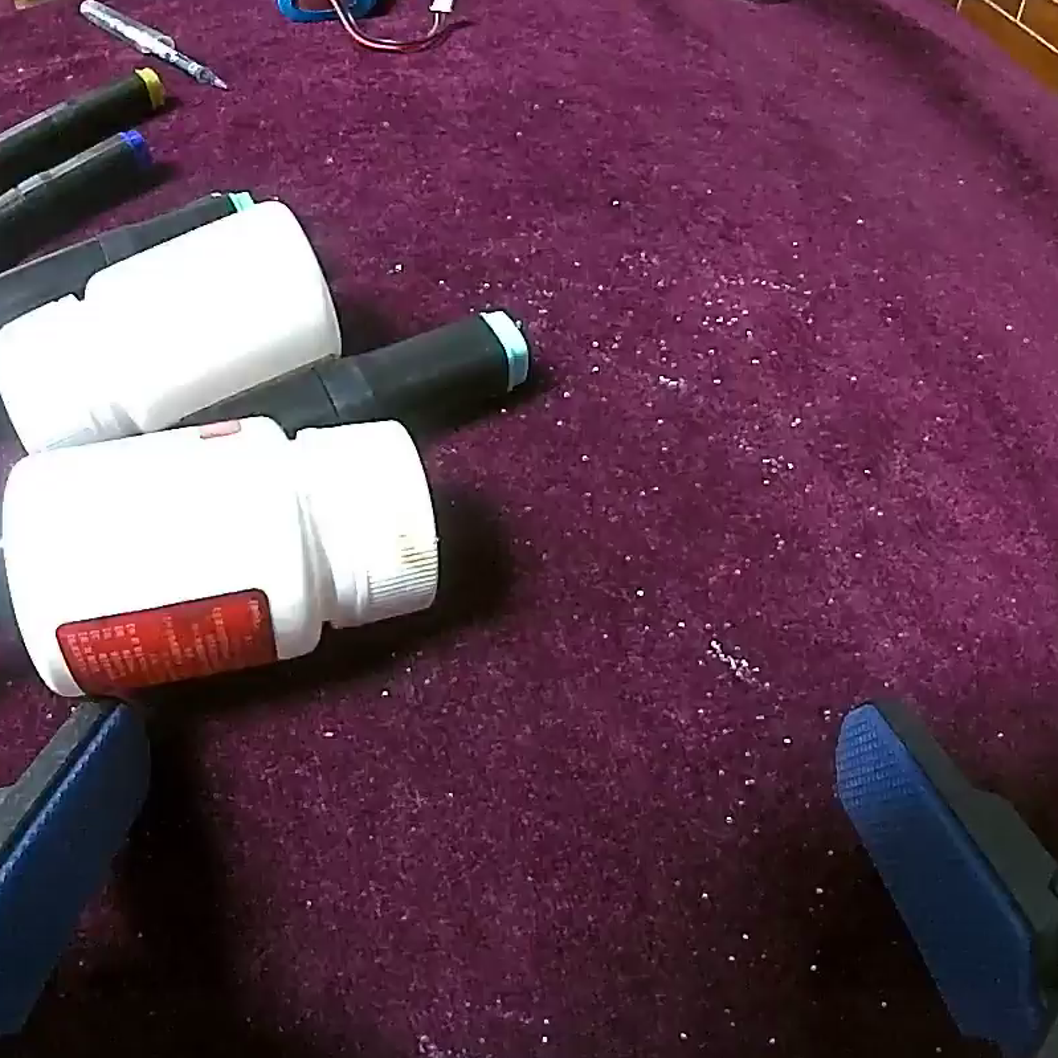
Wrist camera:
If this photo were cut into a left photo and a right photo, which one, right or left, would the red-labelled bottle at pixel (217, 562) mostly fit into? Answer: left
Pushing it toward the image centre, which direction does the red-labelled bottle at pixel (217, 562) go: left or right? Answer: right
